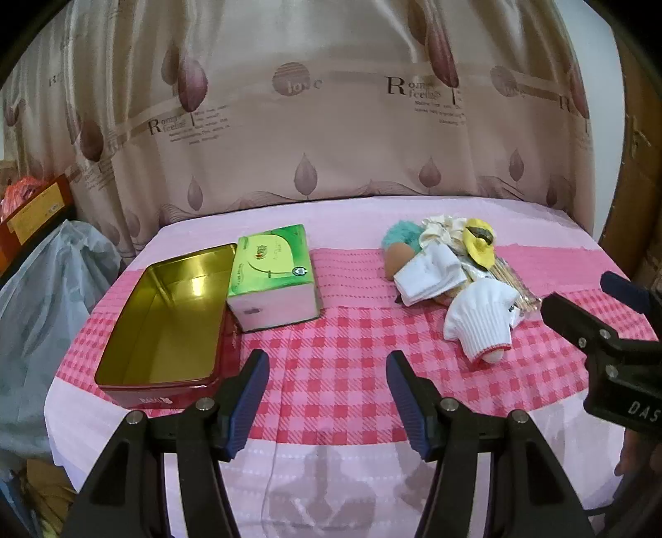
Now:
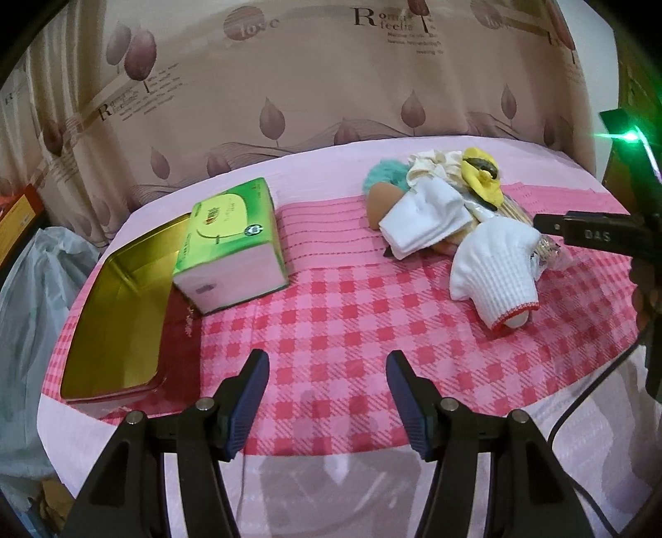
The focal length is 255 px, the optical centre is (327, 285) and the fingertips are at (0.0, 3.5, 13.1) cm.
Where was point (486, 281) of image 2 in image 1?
[470, 326]
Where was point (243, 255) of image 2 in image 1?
[289, 290]
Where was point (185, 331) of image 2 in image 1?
[232, 343]
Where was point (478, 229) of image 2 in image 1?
[469, 286]
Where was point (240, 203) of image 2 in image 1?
[286, 246]
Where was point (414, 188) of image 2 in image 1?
[424, 250]
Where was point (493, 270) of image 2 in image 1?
[476, 318]
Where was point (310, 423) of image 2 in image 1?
[332, 421]
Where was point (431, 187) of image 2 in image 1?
[437, 252]
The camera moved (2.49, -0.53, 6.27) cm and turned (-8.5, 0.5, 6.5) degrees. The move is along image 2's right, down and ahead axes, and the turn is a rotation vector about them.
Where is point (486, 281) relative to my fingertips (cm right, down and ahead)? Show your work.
In image 1: (470, 326)
Lens distortion: too large to triangulate
Estimated depth: about 15.9 cm
Right of the camera: about 11.6 cm
Down from the camera: about -0.3 cm
Offset = (right, down, depth) - fingertips = (11.6, -0.3, 15.9) - (0.0, 3.5, 13.1) = (11.6, -3.8, 2.8) cm
Is that point where the fingertips would close? no
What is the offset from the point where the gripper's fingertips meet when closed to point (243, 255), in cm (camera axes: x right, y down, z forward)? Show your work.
In image 1: (289, 290)
Lens distortion: too large to triangulate
Estimated depth: about 19.3 cm
Right of the camera: about -6.6 cm
Down from the camera: about -2.4 cm
Offset = (right, down, depth) - fingertips = (-6.6, -2.4, 19.3) - (0.0, 3.5, 13.1) = (-6.6, -5.9, 6.2) cm
Is that point where the fingertips would close? no
